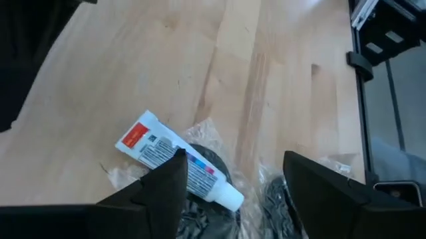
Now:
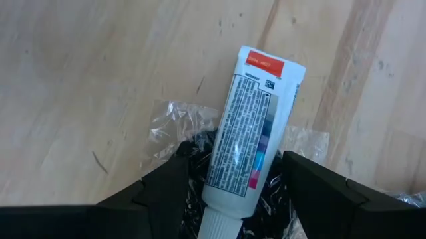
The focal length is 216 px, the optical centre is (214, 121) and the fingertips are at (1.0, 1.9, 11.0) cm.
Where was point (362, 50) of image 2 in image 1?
[257, 96]
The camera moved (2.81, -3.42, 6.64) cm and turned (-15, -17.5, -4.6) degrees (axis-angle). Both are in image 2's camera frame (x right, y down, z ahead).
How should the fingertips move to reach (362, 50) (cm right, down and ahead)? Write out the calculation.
In image 1: (257, 96)
Lens distortion: small, but the parallax is too slight for a reliable depth
Depth by eye ~ 12.7 cm
Right of the camera ~ 8.8 cm
Down from the camera ~ -4.3 cm
Offset = (right, down, depth) - fingertips = (8.8, -4.3, 12.7) - (1.0, 1.9, 11.0) = (7.8, -6.2, 1.7) cm
Is that point where the fingertips would close? no
